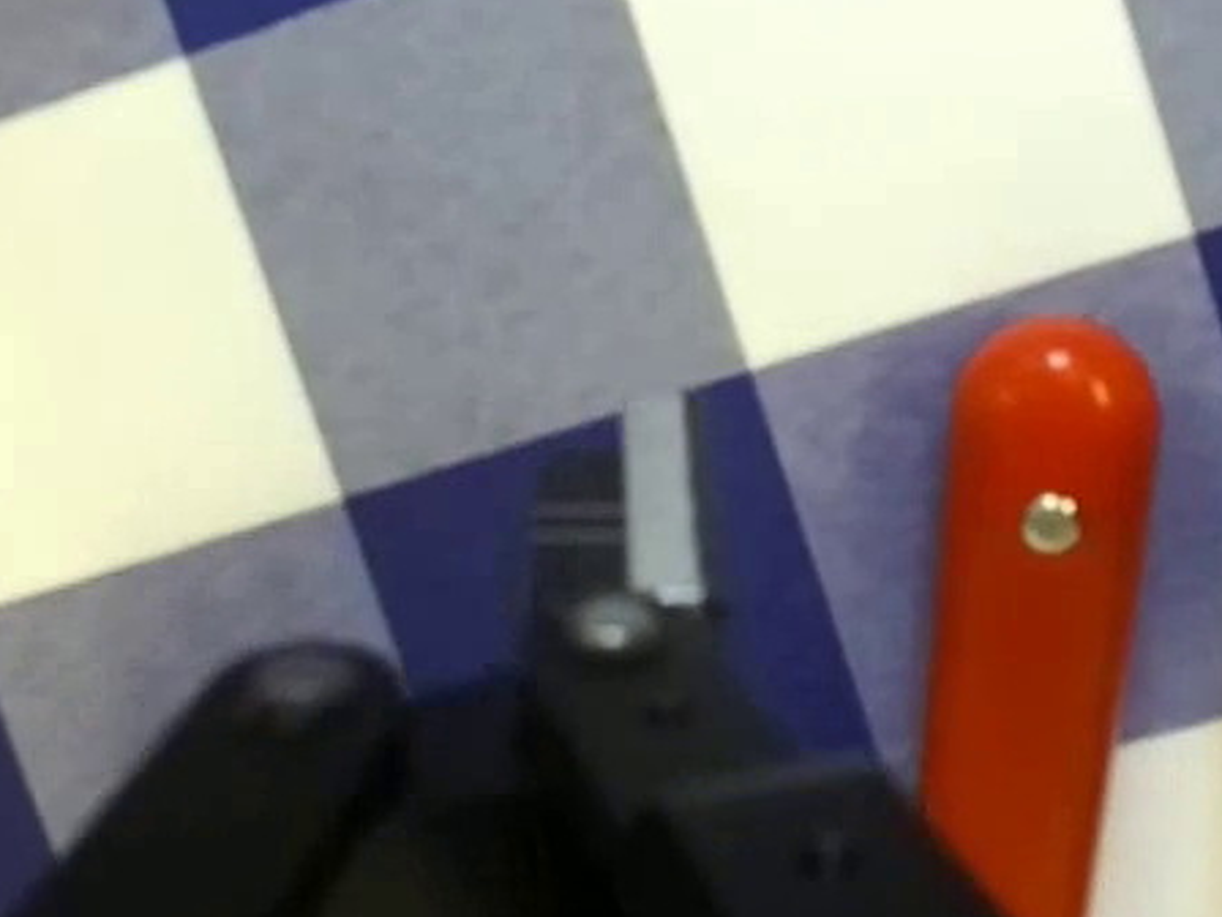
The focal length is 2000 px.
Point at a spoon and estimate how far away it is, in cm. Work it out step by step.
Pixel: (1035, 645)
Endpoints: (934, 623), (1133, 640)
Span in pixels = √((1133 - 934)² + (640 - 623)²) = 200 px
Real span ≈ 1.7 cm
Distance = focal length × real span / span in pixels = 2000 × 1.7 / 200 = 17.0 cm
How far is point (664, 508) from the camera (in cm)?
14.6
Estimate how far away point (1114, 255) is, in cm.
17.4
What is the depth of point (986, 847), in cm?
17.4
